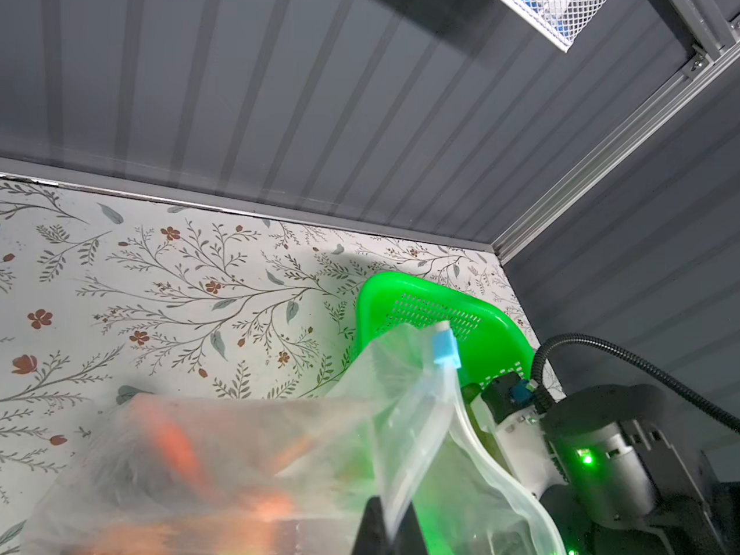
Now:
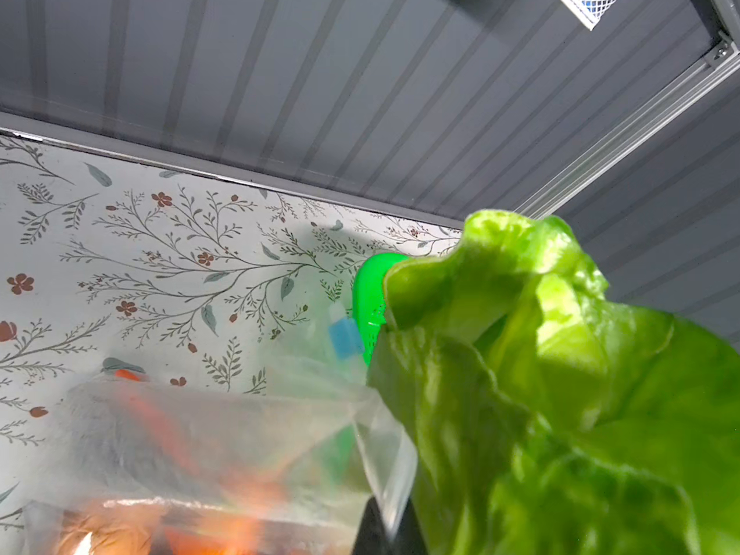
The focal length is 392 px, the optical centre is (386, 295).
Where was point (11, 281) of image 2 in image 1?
[31, 317]
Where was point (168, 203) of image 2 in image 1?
[177, 236]
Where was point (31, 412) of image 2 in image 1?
[51, 440]
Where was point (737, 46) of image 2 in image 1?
[711, 57]
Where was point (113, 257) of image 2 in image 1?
[125, 290]
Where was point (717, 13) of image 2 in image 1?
[688, 29]
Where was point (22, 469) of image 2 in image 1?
[42, 496]
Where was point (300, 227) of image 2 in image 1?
[302, 253]
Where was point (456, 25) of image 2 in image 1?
[441, 56]
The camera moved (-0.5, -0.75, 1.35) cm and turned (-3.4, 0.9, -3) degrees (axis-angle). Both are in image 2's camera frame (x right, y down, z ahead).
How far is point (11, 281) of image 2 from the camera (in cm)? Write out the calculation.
Match in image 1: (31, 317)
Lens distortion: small
With the camera's turn undone = (31, 317) rotated by (3.4, -0.9, 3) degrees = (20, 275)
Parallax in x = 20 − 11 = 9 px, too small to triangulate
Depth ≈ 31.4 cm
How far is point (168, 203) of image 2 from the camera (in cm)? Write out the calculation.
Match in image 1: (177, 236)
Lens distortion: small
With the camera's turn undone = (177, 236) rotated by (3.4, -0.9, 3) degrees = (171, 200)
Parallax in x = 171 − 168 = 3 px, too small to triangulate
Depth ≈ 42.3 cm
